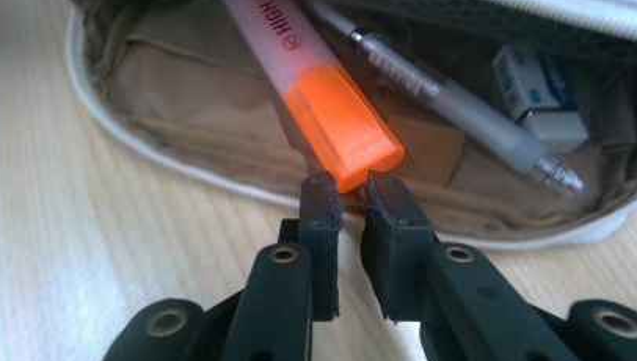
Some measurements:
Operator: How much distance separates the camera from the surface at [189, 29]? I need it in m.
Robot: roughly 0.14m
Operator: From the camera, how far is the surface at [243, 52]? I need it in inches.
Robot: roughly 5in
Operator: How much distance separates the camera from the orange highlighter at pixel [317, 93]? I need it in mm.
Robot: roughly 100mm
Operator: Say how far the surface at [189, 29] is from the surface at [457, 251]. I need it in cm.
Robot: roughly 13cm
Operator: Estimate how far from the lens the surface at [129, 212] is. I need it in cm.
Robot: roughly 12cm
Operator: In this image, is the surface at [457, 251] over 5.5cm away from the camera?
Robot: yes
